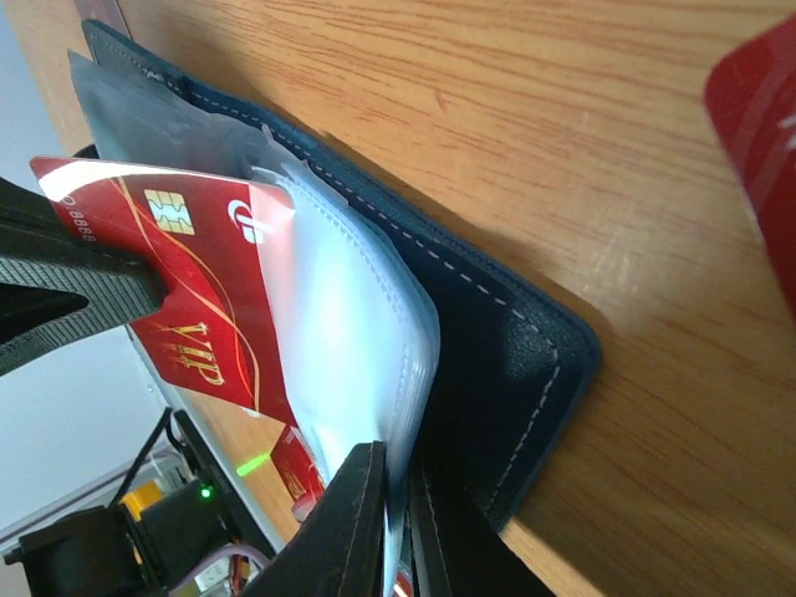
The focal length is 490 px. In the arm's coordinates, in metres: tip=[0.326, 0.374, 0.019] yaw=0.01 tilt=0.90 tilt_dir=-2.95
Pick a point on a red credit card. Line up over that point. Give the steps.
Red credit card: at (750, 92)
Spot straight below the gripper: (431, 444)
Offset right in the image ≈ 0.034 m
Offset up in the image ≈ 0.074 m
Image right, in the arm's axes = (cos(yaw), sin(yaw)) = (cos(0.01), sin(0.01)) = (1.000, 0.010)
Image up, in the arm's axes = (-sin(yaw), cos(yaw)) = (-0.010, 1.000)
Move = offset right × image right + offset up × image up = 0.034 × (1.000, 0.010) + 0.074 × (-0.010, 1.000) = (0.033, 0.074) m
Goal = tip + move = (0.326, 0.374) + (0.033, 0.074) = (0.359, 0.448) m
Distance to move = √(0.033² + 0.074²) = 0.081 m
Lined up already (within 0.02 m)? 0.081 ≥ 0.02, so no
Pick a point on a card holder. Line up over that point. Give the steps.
Card holder: at (520, 357)
Spot straight below the gripper: (431, 444)
Offset right in the image ≈ 0.018 m
Offset up in the image ≈ 0.039 m
Image right, in the arm's axes = (cos(yaw), sin(yaw)) = (cos(0.01), sin(0.01)) = (1.000, 0.010)
Image up, in the arm's axes = (-sin(yaw), cos(yaw)) = (-0.010, 1.000)
Move = offset right × image right + offset up × image up = 0.018 × (1.000, 0.010) + 0.039 × (-0.010, 1.000) = (0.018, 0.039) m
Goal = tip + move = (0.326, 0.374) + (0.018, 0.039) = (0.344, 0.413) m
Distance to move = √(0.018² + 0.039²) = 0.043 m
Lined up already (within 0.02 m)? 0.043 ≥ 0.02, so no
